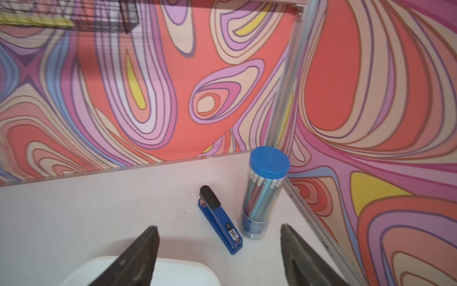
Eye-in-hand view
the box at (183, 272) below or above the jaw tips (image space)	below
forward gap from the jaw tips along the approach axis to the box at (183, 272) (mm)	83
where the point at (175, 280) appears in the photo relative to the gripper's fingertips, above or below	below
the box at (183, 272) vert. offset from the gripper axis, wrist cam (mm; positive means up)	-206
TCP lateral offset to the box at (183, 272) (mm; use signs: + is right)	-63
